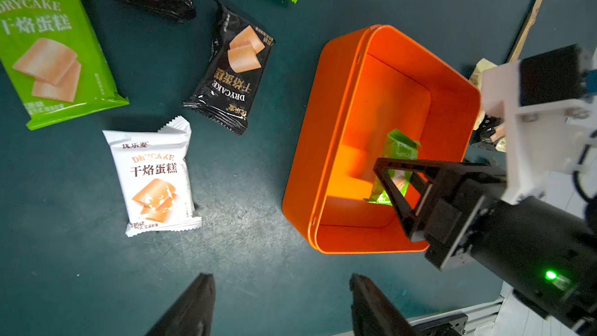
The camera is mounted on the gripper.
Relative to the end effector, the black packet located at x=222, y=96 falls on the left.
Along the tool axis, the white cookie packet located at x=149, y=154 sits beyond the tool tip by 8.1 centimetres.
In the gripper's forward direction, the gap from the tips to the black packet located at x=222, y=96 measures 11.0 centimetres.
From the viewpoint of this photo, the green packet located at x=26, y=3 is 11.9 centimetres away.
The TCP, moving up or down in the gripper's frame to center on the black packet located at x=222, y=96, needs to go 5.4 centimetres up.
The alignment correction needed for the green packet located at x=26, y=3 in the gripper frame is 13.7 centimetres left and 10.6 centimetres up.
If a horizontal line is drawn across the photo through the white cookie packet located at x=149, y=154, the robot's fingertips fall below it.
